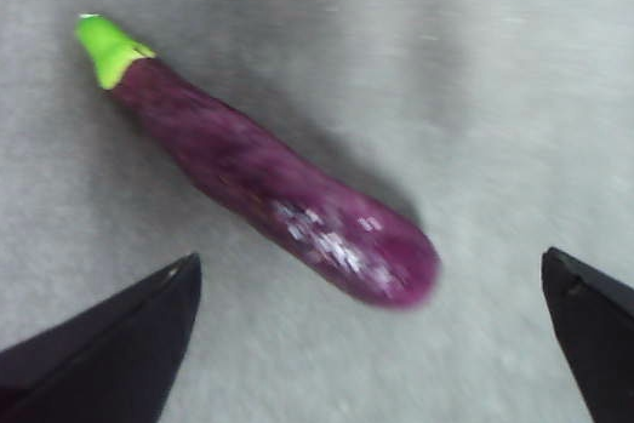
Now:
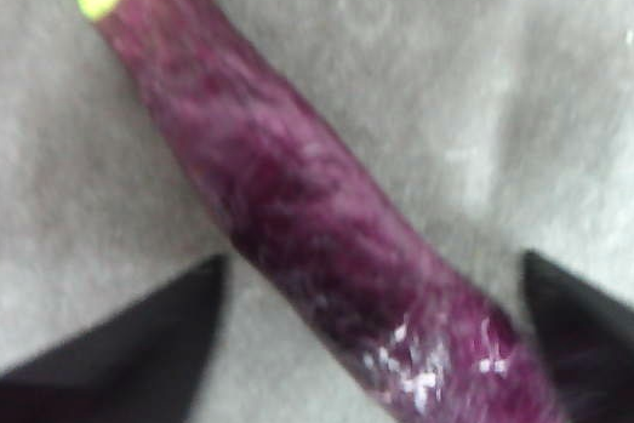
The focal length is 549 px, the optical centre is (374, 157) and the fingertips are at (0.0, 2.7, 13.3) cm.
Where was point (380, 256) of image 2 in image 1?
[290, 175]
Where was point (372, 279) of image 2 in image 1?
[287, 188]
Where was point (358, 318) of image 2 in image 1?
[284, 211]
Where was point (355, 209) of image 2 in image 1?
[271, 154]
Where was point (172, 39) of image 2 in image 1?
[153, 88]
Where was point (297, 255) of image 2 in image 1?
[243, 184]
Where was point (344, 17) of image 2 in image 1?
[251, 64]
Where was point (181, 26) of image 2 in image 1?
[156, 81]
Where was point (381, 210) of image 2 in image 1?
[287, 153]
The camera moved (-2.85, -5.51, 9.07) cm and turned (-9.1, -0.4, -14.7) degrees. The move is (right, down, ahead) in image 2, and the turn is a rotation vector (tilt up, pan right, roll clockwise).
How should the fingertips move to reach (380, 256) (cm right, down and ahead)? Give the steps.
Same point in image 1: (290, 175)
Lens distortion: small
Corrected for the turn = (290, 175) rotated by (9.1, 0.4, 14.7) degrees = (302, 67)
Disparity in y = 67 - 256 = -189 px
Pixels from centre = 67 - 157 = -90 px
Depth = (focal length * move down - pixels from centre * move ahead) / disparity = (549 * (-5.51) - (-90) * 9.07) / (-189) = (-3024.99 - (-816.3)) / (-189) = -2208.69 / (-189) = 11.7 cm
Right of the camera = (x - centre x) * depth / focal length = (380 - 374) * 11.7 / 549 = 0.1 cm
Down from the camera = (y - centre y) * depth / focal length = (256 - 157) * 11.7 / 549 = 2.1 cm
Offset = (right, down, depth) - fingertips = (0.1, 2.1, 11.7) - (0.0, 2.7, 13.3) = (0.1, -0.6, -1.6) cm
If I closed now, would that point be between the fingertips? maybe
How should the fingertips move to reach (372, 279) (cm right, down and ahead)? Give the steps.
Same point in image 1: (287, 188)
Lens distortion: small
Corrected for the turn = (287, 188) rotated by (9.1, 0.4, 14.7) degrees = (296, 79)
Disparity in y = 79 - 279 = -200 px
Pixels from centre = 79 - 157 = -78 px
Depth = (focal length * move down - pixels from centre * move ahead) / disparity = (549 * (-5.51) - (-78) * 9.07) / (-200) = (-3024.99 - (-707.46)) / (-200) = -2317.53 / (-200) = 11.6 cm
Right of the camera = (x - centre x) * depth / focal length = (372 - 374) * 11.6 / 549 = 0.0 cm
Down from the camera = (y - centre y) * depth / focal length = (279 - 157) * 11.6 / 549 = 2.6 cm
Offset = (right, down, depth) - fingertips = (0.0, 2.6, 11.6) - (0.0, 2.7, 13.3) = (0.0, -0.1, -1.7) cm
If I closed now, would that point be between the fingertips? yes
